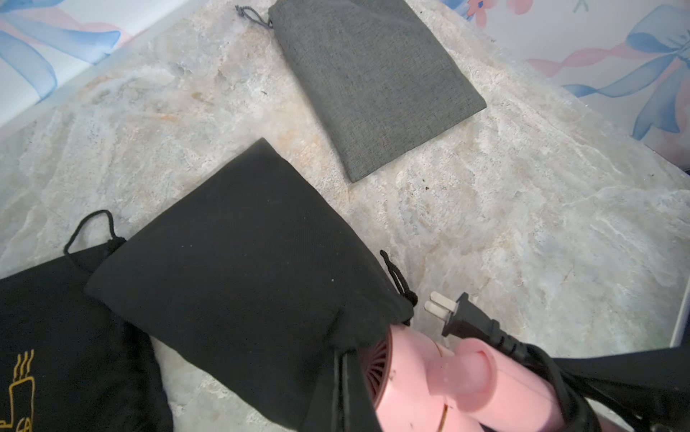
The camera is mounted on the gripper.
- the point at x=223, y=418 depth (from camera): 8.5in
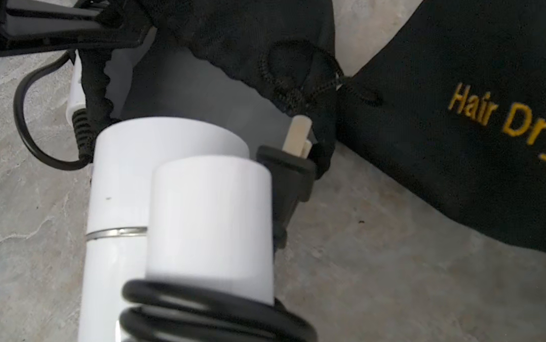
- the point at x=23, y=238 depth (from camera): 10.0in
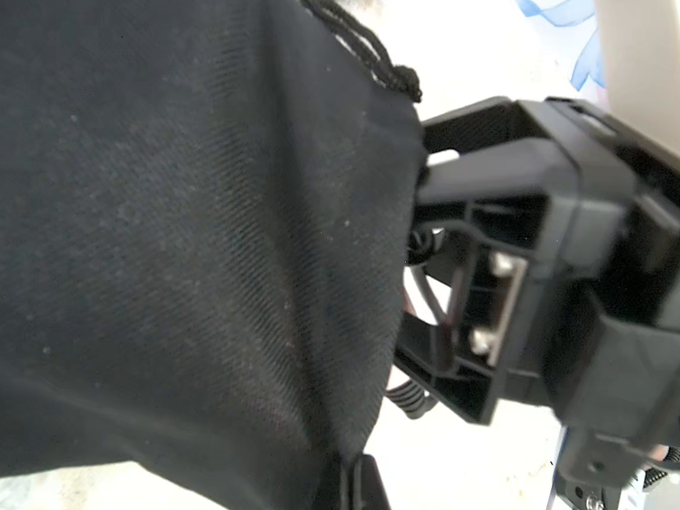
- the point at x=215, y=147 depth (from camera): 2.8in
